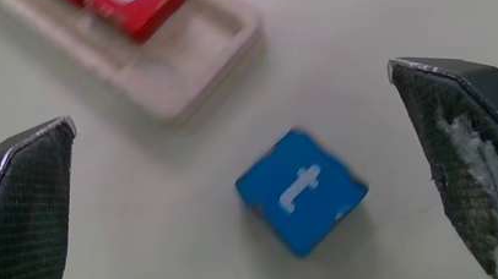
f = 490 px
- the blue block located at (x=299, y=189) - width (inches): 1
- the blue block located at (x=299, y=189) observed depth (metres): 0.15
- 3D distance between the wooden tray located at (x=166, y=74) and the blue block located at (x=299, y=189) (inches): 3
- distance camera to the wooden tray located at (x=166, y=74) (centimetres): 19
